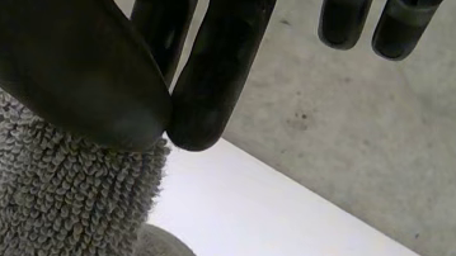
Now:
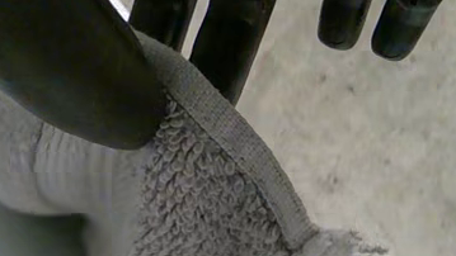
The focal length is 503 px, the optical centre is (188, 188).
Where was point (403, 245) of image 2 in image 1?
[393, 152]
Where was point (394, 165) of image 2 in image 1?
[356, 80]
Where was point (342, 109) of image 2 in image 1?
[286, 46]
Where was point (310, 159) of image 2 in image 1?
[273, 105]
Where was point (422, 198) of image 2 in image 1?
[394, 101]
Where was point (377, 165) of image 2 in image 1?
[340, 86]
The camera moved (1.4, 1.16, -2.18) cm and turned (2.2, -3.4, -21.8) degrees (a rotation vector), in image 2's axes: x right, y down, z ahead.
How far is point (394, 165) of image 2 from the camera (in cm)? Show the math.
Match in image 1: (356, 80)
Lens distortion: small
Without the rotation = (356, 80) rotated by (-2.2, 3.4, 21.8) degrees = (414, 174)
Disparity in x = 414 - 394 = 20 px
Pixels from centre = 414 - 188 = 226 px
Depth = (focal length · move right - pixels from centre · move ahead) / disparity = (503 · 1.4 - 226 · (-2.18)) / 20 = (704.2 - (-492.68)) / 20 = 1196.88 / 20 = 59.8 cm
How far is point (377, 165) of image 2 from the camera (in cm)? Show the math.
Match in image 1: (340, 86)
Lens distortion: small
Without the rotation = (340, 86) rotated by (-2.2, 3.4, 21.8) degrees = (396, 174)
Disparity in x = 396 - 377 = 19 px
Pixels from centre = 396 - 188 = 208 px
Depth = (focal length · move right - pixels from centre · move ahead) / disparity = (503 · 1.4 - 208 · (-2.18)) / 19 = (704.2 - (-453.44)) / 19 = 1157.64 / 19 = 60.9 cm
